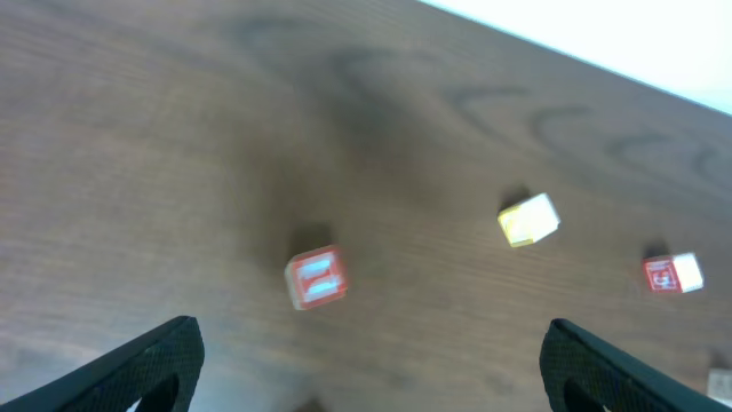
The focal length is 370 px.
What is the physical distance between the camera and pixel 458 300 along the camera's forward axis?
0.978 feet

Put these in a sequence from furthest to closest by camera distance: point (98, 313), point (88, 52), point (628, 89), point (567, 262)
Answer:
point (628, 89) > point (567, 262) > point (88, 52) > point (98, 313)

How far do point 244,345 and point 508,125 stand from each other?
301 mm

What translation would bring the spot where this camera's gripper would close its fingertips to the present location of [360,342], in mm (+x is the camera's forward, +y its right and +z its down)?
(171, -5, 64)

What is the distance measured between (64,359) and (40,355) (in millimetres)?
12

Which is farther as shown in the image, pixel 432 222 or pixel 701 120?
pixel 701 120

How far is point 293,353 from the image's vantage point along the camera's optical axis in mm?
250

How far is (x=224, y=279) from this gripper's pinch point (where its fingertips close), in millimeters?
180

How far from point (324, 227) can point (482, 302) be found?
144 mm

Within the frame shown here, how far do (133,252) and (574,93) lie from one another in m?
0.440

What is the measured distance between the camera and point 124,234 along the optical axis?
0.773 feet

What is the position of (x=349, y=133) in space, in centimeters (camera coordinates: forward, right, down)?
(30.4, -1.6, -6.0)

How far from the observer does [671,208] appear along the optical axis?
0.408 metres

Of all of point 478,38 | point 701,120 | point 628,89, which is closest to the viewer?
point 478,38

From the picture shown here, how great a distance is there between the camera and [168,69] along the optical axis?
270mm

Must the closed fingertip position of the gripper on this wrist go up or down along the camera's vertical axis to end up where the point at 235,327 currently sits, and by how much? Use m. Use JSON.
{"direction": "down", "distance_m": 0.046}

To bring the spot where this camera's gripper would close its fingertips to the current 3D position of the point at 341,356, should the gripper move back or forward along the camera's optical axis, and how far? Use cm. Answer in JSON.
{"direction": "forward", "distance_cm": 16.4}

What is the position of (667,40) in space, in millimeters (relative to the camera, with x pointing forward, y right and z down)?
(403, 327, -182)

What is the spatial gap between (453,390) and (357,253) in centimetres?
12.6

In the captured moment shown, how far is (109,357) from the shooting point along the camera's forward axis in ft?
0.229

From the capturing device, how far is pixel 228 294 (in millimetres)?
246

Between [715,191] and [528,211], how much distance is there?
31.5 cm

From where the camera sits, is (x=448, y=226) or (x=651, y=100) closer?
(x=448, y=226)

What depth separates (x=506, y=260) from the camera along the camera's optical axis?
0.322 metres

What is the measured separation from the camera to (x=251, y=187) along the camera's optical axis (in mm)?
268

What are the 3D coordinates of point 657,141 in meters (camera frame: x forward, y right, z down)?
(0.429, 0.336, -0.076)

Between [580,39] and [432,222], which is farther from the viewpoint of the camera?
[580,39]
